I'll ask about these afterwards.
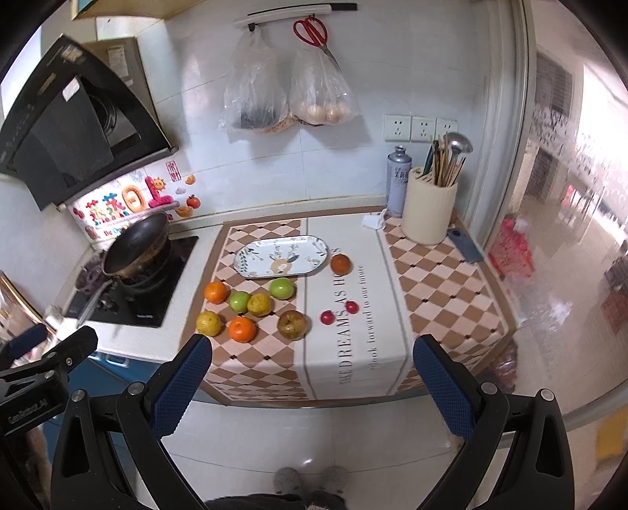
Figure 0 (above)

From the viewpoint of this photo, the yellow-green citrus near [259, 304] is 0.565 metres away.
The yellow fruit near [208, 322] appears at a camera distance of 0.536 metres.
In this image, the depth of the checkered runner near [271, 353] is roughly 0.521 metres.
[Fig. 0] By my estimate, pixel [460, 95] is 0.526 metres from the camera.
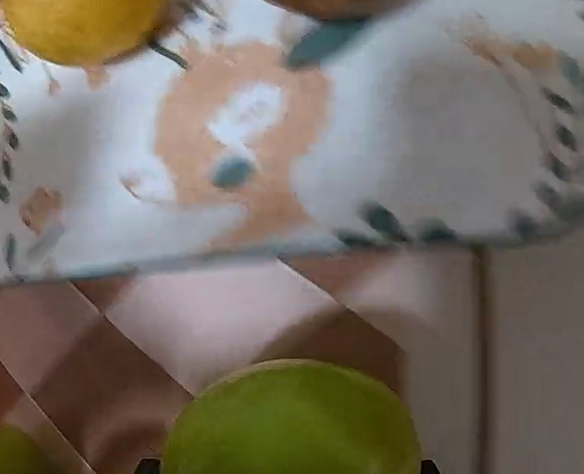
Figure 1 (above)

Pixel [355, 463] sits 0.080 metres from the camera.
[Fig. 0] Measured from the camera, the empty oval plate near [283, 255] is 0.728 metres away.
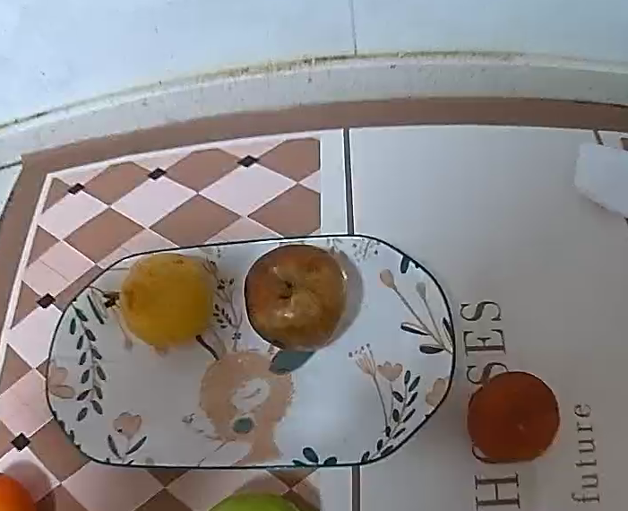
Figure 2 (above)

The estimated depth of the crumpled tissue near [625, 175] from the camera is 0.409 metres.
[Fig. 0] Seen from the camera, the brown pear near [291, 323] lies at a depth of 0.508 metres.
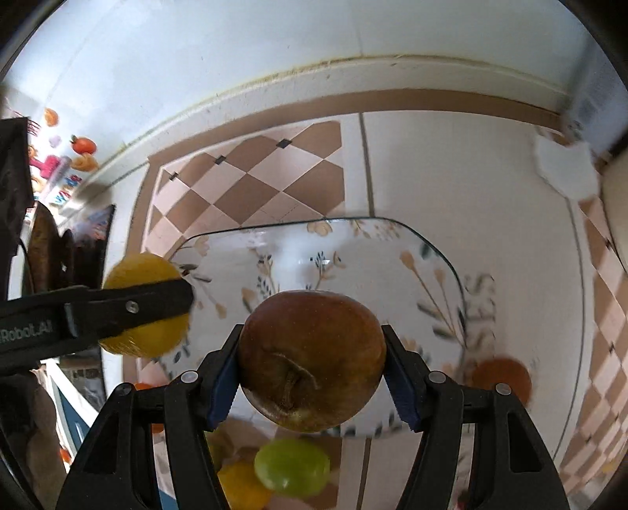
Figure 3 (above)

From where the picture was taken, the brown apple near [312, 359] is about 0.080 metres away.
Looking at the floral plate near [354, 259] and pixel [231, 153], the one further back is pixel [231, 153].
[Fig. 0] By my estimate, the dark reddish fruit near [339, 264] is 0.632 metres from the camera.
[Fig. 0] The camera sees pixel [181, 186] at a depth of 0.787 metres.
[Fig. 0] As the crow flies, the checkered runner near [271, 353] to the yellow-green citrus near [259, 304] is 0.120 metres.
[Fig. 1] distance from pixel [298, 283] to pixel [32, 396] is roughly 0.117 metres
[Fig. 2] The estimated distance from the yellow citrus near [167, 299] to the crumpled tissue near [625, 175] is 0.369 metres.
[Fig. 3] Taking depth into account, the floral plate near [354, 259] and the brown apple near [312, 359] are 0.113 metres apart.
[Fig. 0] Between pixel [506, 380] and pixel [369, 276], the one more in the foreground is pixel [369, 276].
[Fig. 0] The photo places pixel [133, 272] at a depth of 0.602 metres.
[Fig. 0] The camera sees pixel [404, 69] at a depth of 0.495 metres.
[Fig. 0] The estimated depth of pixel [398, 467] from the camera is 0.815 metres.
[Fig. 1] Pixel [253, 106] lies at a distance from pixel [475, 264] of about 0.084 metres.
